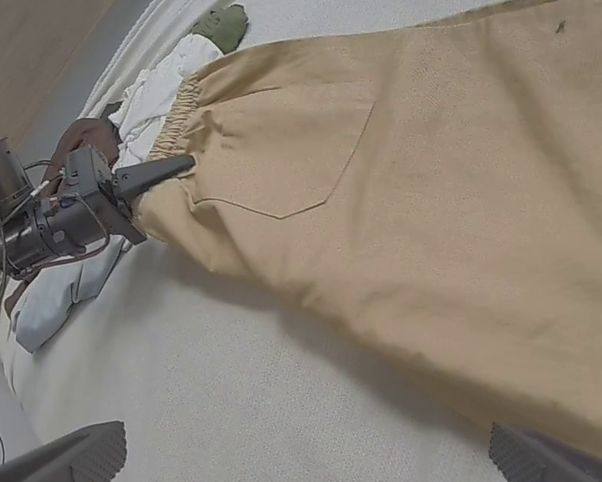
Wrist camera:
Q: Let me know the depth of the spot at pixel (116, 347). A rough figure will do.
A: approx. 0.38 m
Q: Between the spot at pixel (146, 207) and the spot at pixel (267, 462), how far is it? A rough figure will do.
A: approx. 0.22 m
Q: Estimate the true distance between the spot at pixel (247, 457) and the spot at pixel (540, 193). A rough figure will do.
A: approx. 0.23 m
Q: Which has the larger distance to the camera, the spot at pixel (540, 193) or the spot at pixel (247, 457)?
A: the spot at pixel (247, 457)
Q: Give me the range from the camera to the spot at pixel (247, 251). A rough figure will do.
A: approx. 0.24 m
Q: camera to the spot at pixel (146, 207) distance pls
A rough figure will do.
A: approx. 0.32 m
Q: closer one? the spot at pixel (536, 56) / the spot at pixel (267, 462)
A: the spot at pixel (536, 56)
Q: Between the spot at pixel (116, 347) and the spot at pixel (247, 251), how far is it? A rough figure will do.
A: approx. 0.23 m
